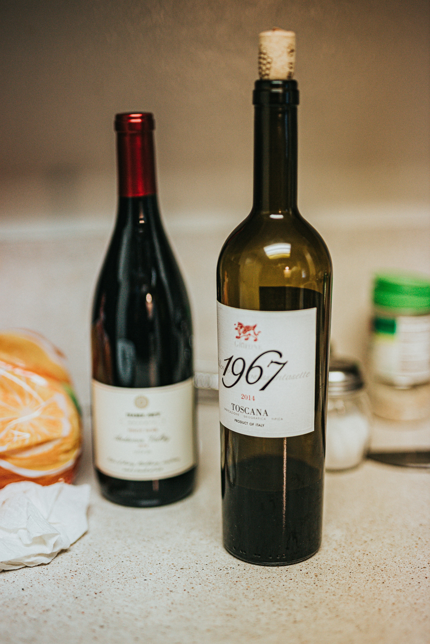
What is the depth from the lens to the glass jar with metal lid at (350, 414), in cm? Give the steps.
Edges: (348, 359), (344, 469)
True size across the line of sight ≈ 12.8 cm
Apparent size = √((348 - 344)² + (469 - 359)²) = 110 px
Focal length ≈ 590 px
Depth = focal length × true size / apparent size = 590 × 12.8 / 110 = 68.7 cm
